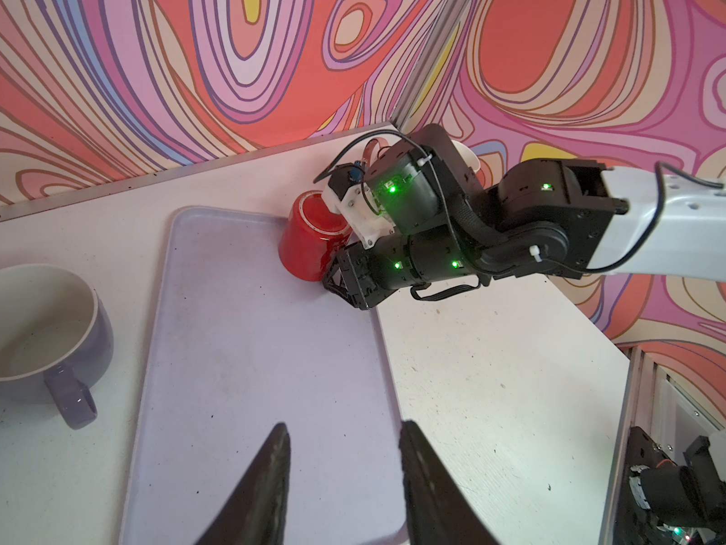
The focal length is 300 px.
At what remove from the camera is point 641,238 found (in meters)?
0.215

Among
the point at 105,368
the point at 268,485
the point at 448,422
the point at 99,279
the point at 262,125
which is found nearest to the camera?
the point at 268,485

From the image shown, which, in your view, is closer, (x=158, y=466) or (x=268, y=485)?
(x=268, y=485)

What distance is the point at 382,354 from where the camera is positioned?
40.8cm

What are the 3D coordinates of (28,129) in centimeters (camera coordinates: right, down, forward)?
(-36.0, -14.4, 30.5)

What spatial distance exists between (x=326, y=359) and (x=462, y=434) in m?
0.199

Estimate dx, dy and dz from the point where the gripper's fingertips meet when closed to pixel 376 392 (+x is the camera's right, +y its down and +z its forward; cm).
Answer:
(2.2, 8.9, 28.6)

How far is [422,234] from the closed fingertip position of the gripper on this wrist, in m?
0.213

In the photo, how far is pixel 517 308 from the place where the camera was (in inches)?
22.99

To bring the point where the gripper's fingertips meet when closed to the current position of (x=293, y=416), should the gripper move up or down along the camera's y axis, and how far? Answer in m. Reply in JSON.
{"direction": "down", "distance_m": 0.095}

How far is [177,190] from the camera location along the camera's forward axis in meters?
0.417

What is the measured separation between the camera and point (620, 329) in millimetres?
695

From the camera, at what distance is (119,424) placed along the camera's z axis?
265mm

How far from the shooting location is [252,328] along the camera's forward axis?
14.05 inches

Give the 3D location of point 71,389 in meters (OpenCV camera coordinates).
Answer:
(-0.212, 0.080, 0.210)

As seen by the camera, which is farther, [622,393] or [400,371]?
[622,393]

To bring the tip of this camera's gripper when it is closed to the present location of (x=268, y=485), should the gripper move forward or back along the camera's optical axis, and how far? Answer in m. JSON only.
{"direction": "back", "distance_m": 0.024}

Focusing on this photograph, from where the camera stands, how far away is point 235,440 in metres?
0.294

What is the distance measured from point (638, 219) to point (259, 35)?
476 millimetres

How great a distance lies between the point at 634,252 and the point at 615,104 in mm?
494

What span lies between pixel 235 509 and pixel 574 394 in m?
0.613

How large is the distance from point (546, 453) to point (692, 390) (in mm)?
460

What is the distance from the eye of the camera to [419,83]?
745 mm

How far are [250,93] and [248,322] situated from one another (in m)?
0.340

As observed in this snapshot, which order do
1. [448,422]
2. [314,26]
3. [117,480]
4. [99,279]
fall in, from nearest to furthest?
[117,480] → [99,279] → [448,422] → [314,26]

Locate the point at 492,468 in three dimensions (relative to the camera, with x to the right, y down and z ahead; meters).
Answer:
(0.161, 0.231, 0.396)

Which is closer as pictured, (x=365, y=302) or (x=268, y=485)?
(x=268, y=485)
